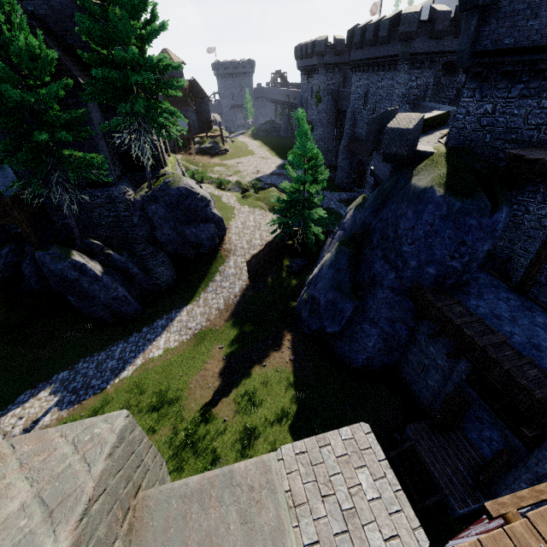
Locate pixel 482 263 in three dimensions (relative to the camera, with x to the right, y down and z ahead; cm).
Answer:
(1044, -49, 1366)

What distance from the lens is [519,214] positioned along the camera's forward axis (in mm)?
12414

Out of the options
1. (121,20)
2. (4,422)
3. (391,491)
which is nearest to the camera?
(391,491)

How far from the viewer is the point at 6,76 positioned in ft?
39.2

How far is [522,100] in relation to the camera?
10.8m

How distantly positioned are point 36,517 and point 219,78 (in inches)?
3884

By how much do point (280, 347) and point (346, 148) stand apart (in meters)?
30.4

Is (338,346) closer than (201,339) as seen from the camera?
Yes

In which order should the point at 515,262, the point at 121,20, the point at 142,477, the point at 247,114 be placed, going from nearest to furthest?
the point at 142,477 < the point at 121,20 < the point at 515,262 < the point at 247,114

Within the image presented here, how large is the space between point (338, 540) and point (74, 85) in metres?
22.1

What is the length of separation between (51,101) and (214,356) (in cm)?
1582

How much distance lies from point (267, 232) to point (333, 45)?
33479mm

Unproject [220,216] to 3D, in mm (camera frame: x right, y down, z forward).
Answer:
(-4379, -4660, 22422)

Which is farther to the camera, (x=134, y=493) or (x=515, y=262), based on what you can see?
(x=515, y=262)

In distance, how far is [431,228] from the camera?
38.8 ft

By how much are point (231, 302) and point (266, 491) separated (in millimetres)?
17931

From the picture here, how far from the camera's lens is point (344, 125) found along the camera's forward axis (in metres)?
43.8

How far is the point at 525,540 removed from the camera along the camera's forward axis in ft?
9.19

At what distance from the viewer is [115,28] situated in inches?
491

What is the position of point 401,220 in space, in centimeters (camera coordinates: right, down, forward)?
(617, -258, 1321)

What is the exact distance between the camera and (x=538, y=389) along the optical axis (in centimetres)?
815

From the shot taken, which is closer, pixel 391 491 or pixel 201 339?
pixel 391 491

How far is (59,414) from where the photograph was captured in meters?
14.6
